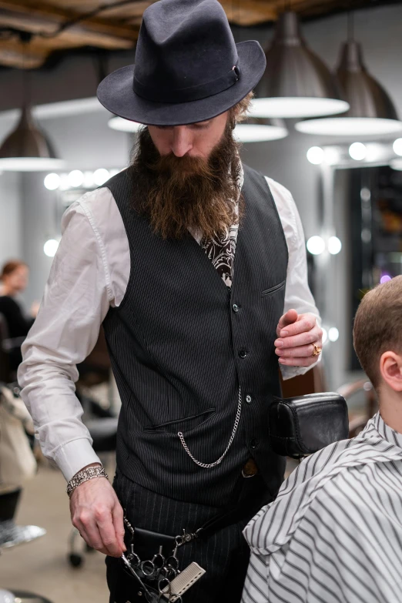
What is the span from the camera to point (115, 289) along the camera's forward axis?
4.86ft

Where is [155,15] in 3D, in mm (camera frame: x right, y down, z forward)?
(-90, -562, 1428)

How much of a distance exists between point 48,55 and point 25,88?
1.71 ft

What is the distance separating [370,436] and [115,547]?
0.51 metres

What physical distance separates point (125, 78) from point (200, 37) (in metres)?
0.26

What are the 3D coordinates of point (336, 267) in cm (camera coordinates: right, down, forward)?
(104, -26, 556)

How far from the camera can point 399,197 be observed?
5.29 m

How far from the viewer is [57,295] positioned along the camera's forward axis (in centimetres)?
147

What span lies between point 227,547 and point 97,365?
4.00 m

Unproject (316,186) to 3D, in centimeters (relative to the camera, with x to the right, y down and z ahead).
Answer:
(88, -87, 554)

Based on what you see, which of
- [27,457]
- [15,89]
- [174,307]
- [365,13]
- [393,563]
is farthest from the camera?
[15,89]

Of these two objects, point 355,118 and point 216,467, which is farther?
point 355,118

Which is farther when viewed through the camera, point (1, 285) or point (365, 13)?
point (1, 285)

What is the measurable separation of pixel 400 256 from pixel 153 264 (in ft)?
13.5

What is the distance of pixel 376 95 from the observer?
3.73 m

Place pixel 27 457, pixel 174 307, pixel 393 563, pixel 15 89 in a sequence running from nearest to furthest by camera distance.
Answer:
pixel 393 563
pixel 174 307
pixel 27 457
pixel 15 89

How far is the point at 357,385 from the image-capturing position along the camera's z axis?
158 inches

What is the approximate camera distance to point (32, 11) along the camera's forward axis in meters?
5.24

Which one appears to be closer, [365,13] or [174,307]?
[174,307]

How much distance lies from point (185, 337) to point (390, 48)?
393 centimetres

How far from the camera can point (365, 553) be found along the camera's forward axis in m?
1.18

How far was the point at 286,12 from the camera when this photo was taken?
11.6 feet

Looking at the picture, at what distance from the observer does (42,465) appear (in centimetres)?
550
